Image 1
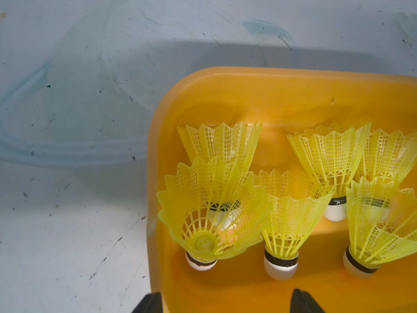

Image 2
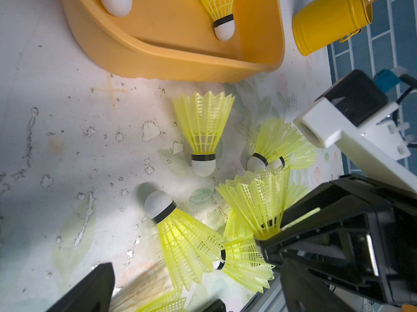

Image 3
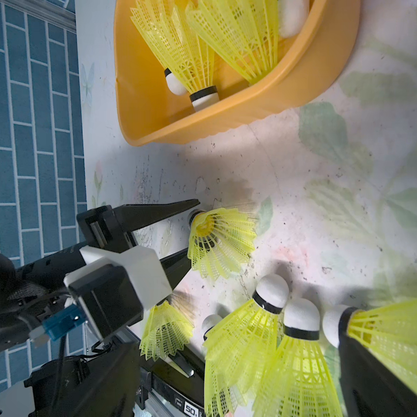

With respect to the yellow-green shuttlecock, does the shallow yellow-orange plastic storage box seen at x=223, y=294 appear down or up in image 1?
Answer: down
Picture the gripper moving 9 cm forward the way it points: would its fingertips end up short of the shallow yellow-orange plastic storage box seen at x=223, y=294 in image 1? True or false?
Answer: false
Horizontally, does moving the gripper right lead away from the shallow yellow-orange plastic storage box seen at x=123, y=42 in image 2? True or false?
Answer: true
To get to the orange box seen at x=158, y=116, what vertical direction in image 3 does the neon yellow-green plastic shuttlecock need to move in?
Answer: up
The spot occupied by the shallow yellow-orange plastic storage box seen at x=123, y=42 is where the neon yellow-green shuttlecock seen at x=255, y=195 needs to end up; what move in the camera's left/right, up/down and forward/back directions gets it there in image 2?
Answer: 9.7 cm left; 9.7 cm up; 4.9 cm back
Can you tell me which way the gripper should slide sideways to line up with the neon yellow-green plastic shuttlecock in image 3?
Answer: left
